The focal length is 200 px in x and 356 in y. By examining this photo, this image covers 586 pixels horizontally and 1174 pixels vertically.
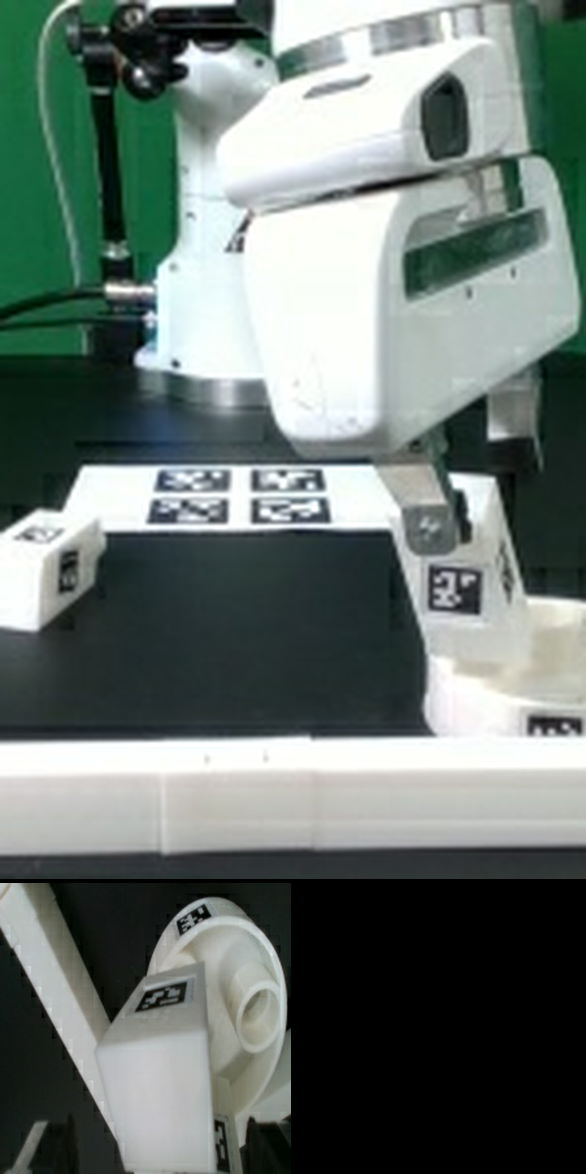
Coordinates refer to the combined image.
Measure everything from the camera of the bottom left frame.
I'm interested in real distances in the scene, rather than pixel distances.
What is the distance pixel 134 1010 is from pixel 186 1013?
0.02 metres

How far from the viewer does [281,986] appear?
5.34 inches

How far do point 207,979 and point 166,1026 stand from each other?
0.341 feet

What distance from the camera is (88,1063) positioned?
0.15 metres

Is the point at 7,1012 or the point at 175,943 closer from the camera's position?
the point at 175,943

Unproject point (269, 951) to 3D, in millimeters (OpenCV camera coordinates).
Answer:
(79, -27, 133)

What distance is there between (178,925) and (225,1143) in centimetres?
8.7

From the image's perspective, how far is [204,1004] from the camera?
0.07 m

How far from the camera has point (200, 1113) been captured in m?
0.07

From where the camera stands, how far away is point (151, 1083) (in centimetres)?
6.5

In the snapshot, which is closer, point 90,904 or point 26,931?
point 26,931

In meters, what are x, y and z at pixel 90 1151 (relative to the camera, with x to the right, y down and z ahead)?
(-0.062, 0.076, 0.223)

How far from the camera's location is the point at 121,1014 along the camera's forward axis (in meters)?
0.08

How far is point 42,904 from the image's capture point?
0.426 ft

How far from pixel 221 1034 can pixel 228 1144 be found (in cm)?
5.4

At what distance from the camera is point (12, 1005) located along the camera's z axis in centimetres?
17.0

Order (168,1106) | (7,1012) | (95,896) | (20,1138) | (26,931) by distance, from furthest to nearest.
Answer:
(20,1138)
(7,1012)
(95,896)
(26,931)
(168,1106)
